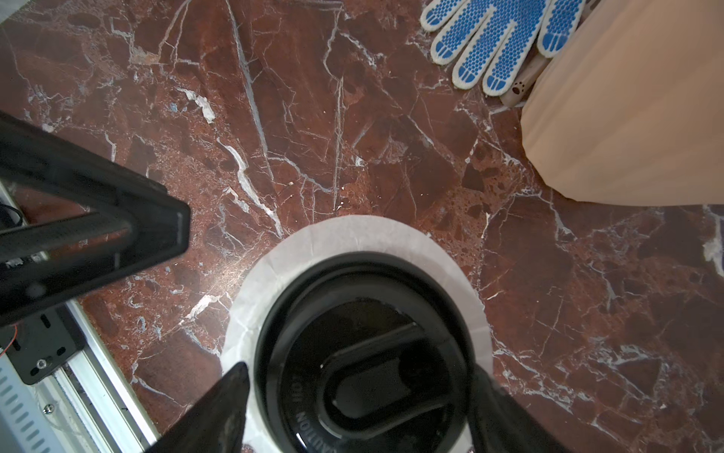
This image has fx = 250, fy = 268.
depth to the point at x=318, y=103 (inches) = 11.3
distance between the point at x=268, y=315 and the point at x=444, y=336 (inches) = 2.7
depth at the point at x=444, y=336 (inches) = 3.5
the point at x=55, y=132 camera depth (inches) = 11.4
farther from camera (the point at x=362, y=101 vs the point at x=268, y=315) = point at x=362, y=101
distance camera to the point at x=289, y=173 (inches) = 11.2
